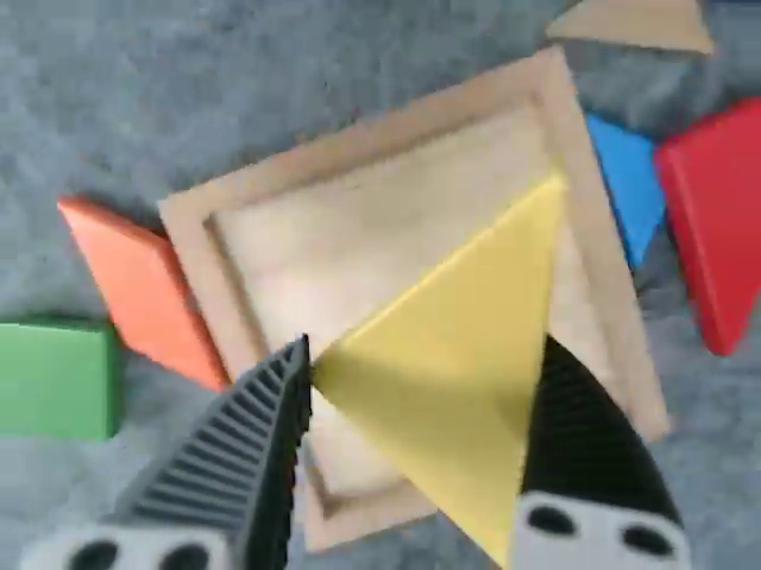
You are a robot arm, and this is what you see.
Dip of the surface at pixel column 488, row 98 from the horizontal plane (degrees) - 21 deg
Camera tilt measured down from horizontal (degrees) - 81 deg
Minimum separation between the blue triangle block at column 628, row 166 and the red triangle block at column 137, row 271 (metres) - 0.12 metres
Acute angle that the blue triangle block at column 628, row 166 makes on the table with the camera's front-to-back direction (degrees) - 16 deg
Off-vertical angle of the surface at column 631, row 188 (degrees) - 86 deg
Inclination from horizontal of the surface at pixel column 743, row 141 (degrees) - 11 deg
